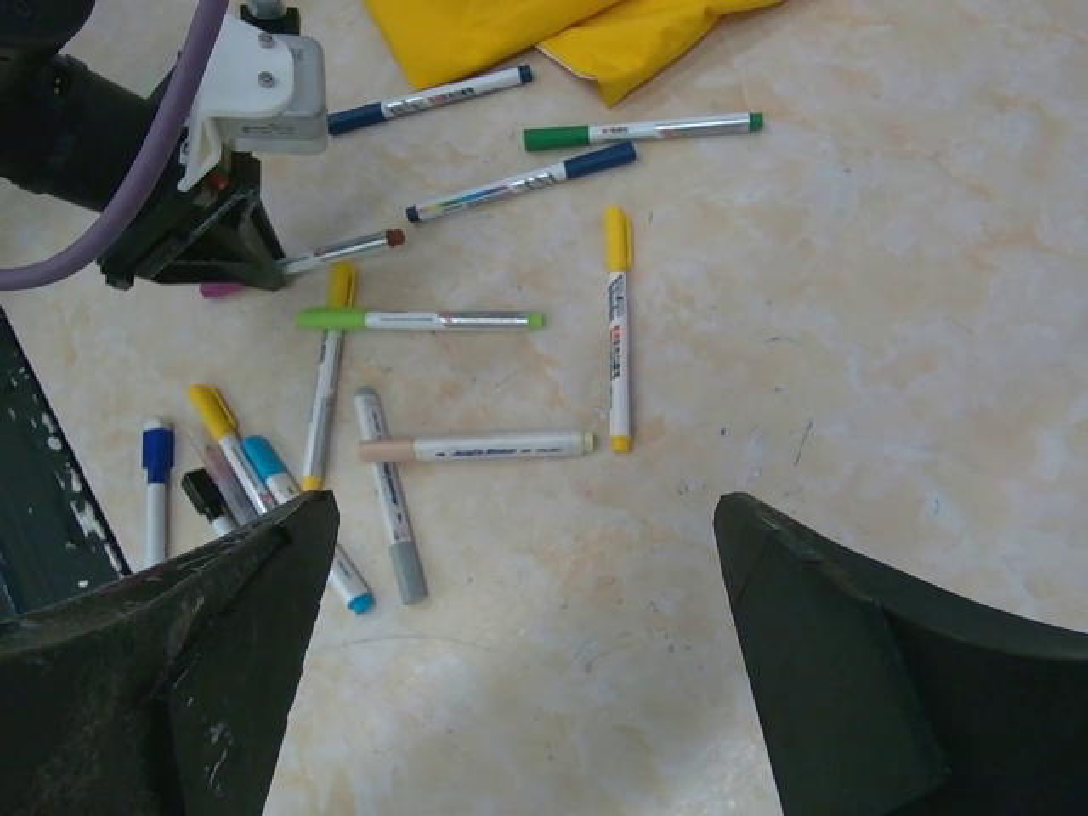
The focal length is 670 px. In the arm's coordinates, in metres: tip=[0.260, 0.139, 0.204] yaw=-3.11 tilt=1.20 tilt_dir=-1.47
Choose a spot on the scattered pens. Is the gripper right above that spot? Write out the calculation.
Scattered pens: pixel (485, 446)
Going straight down, the gripper lands at: (597, 576)
Gap right in the picture ≈ -0.055 m
Gap up in the picture ≈ 0.065 m
Picture right, in the arm's axes = (cos(yaw), sin(yaw)) = (cos(-3.11), sin(-3.11)) = (-1.000, -0.032)
Picture up, in the arm's axes = (-sin(yaw), cos(yaw)) = (0.032, -1.000)
Move = gap right · picture right + gap up · picture up = -0.055 · (-1.000, -0.032) + 0.065 · (0.032, -1.000) = (0.057, -0.063) m
Goal = tip + move = (0.260, 0.139) + (0.057, -0.063) = (0.317, 0.076) m
Length of the move = √(0.057² + (-0.063)²) = 0.085 m
Lined up (within 0.02 m)? 0.085 ≥ 0.02, so no
